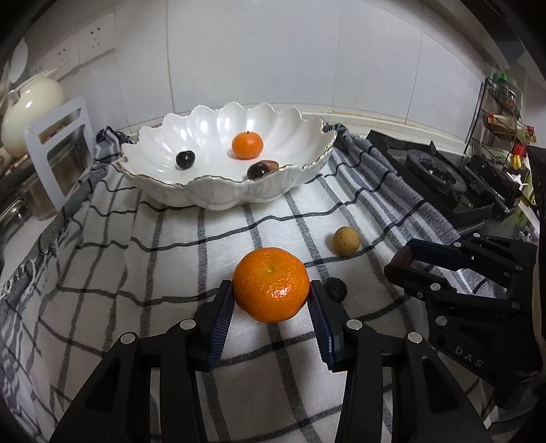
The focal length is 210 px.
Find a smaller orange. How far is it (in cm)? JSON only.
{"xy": [247, 145], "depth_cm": 28.2}
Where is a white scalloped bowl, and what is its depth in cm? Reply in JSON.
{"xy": [217, 183], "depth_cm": 15.3}
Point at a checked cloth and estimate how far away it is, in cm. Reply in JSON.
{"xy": [122, 262], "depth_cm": 17.5}
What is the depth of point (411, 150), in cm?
28.2
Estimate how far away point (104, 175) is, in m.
0.26
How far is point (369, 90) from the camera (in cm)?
37.6
